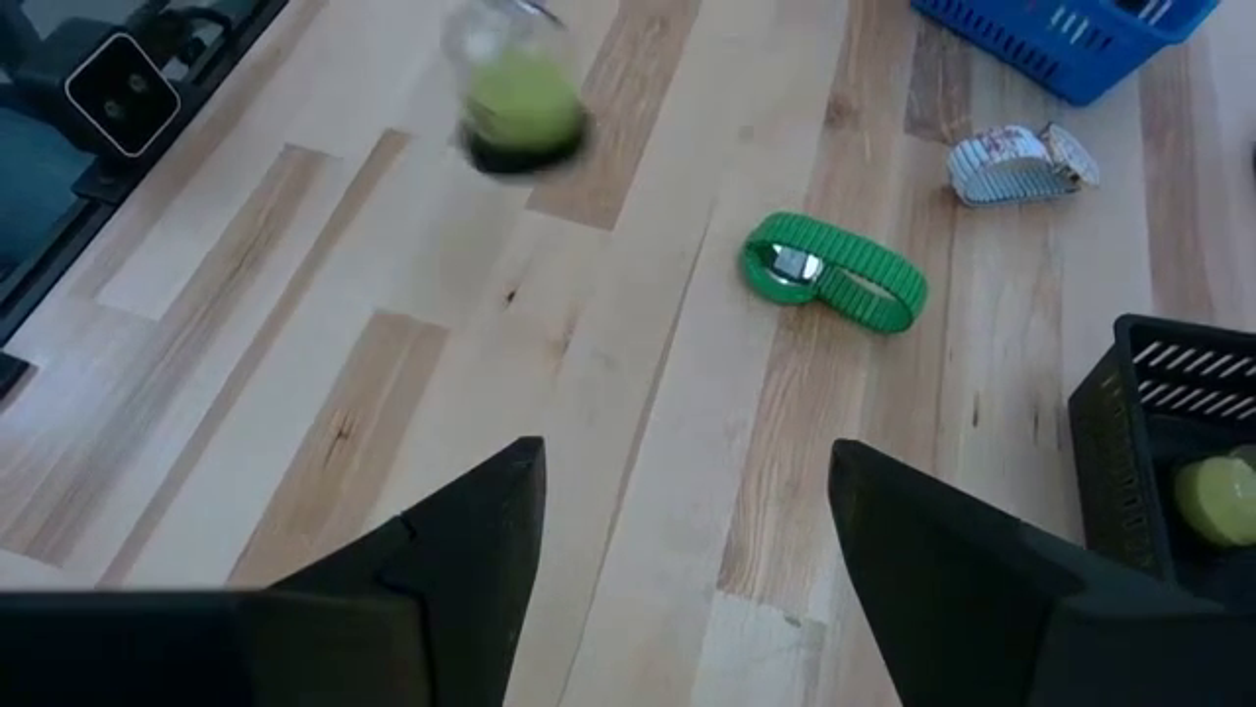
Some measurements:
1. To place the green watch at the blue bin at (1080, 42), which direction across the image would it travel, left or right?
Right.
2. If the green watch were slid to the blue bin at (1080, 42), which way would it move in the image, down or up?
Up.
